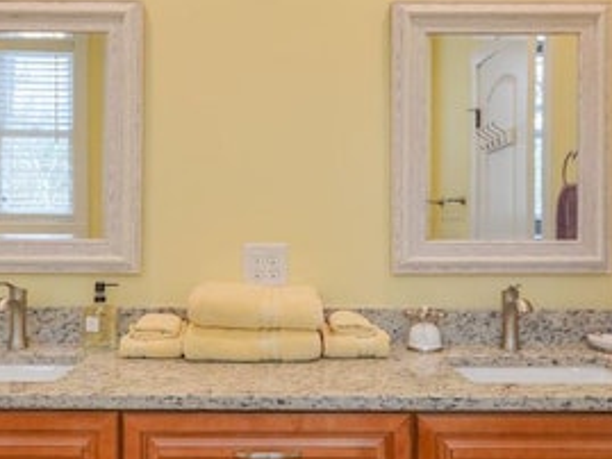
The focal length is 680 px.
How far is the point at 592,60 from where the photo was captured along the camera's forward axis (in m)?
1.91

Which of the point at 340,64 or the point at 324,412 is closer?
the point at 324,412

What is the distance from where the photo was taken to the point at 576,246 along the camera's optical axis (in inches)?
75.5

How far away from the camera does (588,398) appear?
54.1 inches

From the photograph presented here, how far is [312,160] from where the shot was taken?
1906mm

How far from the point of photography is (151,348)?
1.65 metres

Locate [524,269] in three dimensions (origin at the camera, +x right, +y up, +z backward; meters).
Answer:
(0.60, -0.11, -1.92)

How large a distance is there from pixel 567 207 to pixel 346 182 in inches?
24.2

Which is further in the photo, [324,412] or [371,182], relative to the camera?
[371,182]

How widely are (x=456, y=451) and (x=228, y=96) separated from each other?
3.60 feet

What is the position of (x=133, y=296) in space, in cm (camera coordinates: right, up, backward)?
(-49, -19, -188)

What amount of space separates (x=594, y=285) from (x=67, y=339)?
4.86 feet

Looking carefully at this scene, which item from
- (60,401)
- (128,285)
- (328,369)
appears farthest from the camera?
(128,285)

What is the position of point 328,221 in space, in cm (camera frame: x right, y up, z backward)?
(6, 2, -191)

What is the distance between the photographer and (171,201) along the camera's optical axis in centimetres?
189

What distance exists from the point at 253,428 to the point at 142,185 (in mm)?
813

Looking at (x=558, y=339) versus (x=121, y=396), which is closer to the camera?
(x=121, y=396)

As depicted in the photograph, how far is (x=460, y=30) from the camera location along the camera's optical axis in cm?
189

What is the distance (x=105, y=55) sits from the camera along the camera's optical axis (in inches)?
72.8

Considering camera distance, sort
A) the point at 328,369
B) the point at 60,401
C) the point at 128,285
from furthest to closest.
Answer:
the point at 128,285 → the point at 328,369 → the point at 60,401

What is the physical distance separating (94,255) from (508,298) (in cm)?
114

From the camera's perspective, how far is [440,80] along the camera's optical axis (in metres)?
1.89

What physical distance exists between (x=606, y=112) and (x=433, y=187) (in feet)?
1.71
